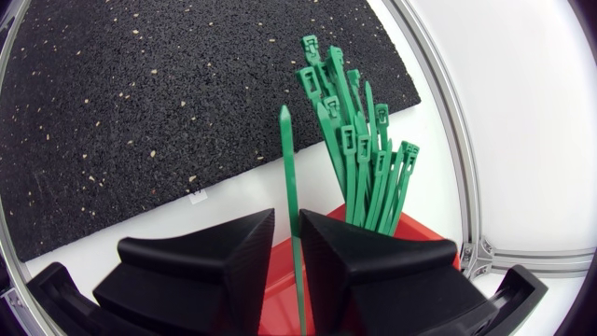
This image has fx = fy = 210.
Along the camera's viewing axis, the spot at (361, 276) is 3.7 cm out.
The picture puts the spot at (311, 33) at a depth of 20.6 cm.
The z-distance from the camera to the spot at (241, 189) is 17.2 cm.
